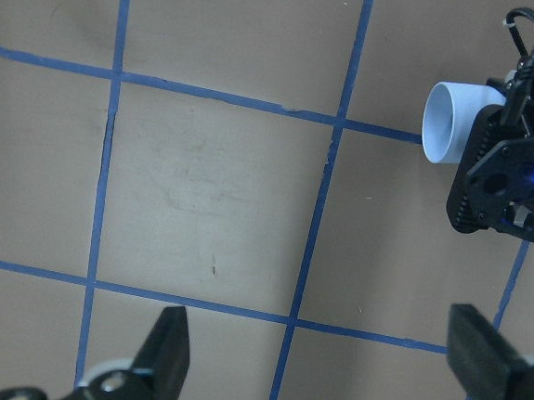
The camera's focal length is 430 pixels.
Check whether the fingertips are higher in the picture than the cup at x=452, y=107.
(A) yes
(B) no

B

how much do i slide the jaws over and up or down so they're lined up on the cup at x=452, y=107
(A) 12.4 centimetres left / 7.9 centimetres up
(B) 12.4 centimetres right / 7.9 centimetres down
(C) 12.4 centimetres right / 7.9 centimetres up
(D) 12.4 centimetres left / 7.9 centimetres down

C

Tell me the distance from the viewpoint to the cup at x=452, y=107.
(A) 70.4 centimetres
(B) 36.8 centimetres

B

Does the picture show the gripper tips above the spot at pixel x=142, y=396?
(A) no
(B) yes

B

